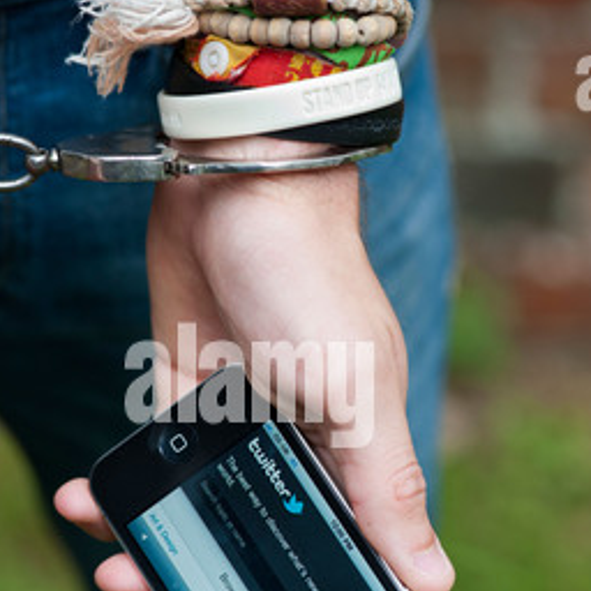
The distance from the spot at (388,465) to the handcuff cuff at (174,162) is 10.1 cm.
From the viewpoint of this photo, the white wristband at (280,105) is 55.3 cm away.
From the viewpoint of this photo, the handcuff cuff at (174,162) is 56.4 cm away.
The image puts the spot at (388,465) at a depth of 56.4 cm.
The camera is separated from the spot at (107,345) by 70.1 cm.
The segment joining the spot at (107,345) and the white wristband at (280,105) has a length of 17.0 cm.
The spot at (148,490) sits 63.1 cm from the camera.
